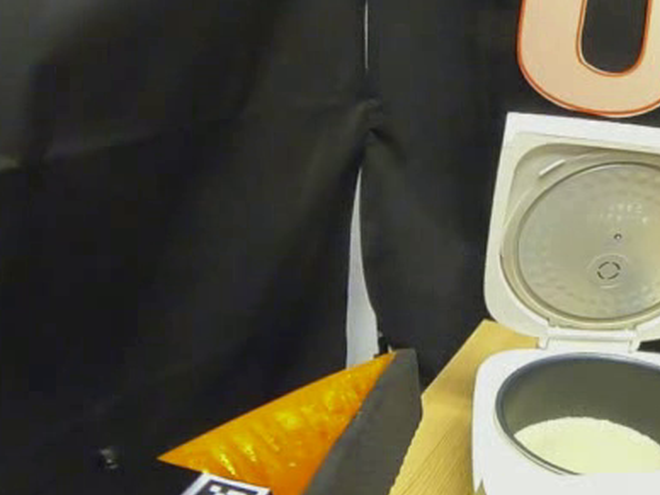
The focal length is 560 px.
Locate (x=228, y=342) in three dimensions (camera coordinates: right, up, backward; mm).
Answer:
(-169, -172, -854)

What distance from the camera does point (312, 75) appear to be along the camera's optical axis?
854 millimetres

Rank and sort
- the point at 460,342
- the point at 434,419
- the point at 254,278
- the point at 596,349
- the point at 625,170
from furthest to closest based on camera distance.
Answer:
the point at 460,342 > the point at 254,278 > the point at 434,419 > the point at 596,349 > the point at 625,170

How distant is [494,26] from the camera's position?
81.5cm

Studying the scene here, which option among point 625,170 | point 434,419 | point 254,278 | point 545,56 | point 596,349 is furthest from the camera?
point 254,278

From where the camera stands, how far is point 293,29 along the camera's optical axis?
78.3 centimetres

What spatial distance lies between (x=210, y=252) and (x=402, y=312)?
19.58 inches

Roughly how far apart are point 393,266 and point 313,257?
0.183m

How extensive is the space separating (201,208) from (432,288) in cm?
52.7

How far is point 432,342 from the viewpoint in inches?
45.08

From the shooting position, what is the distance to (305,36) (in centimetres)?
81.0

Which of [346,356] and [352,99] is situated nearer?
[352,99]

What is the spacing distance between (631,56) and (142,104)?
68.5 cm

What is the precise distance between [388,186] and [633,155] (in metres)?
0.665

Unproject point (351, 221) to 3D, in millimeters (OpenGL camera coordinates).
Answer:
(42, 57, -1084)

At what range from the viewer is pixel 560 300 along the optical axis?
485 mm

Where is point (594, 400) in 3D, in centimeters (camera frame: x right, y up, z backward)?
(26.3, -19.9, -51.9)

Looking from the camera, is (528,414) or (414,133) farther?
(414,133)

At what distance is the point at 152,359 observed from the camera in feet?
2.404

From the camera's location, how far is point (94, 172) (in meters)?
0.594

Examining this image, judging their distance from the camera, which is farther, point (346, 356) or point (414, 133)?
point (346, 356)

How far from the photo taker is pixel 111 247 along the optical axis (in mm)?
643

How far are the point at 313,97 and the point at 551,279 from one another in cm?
55.8
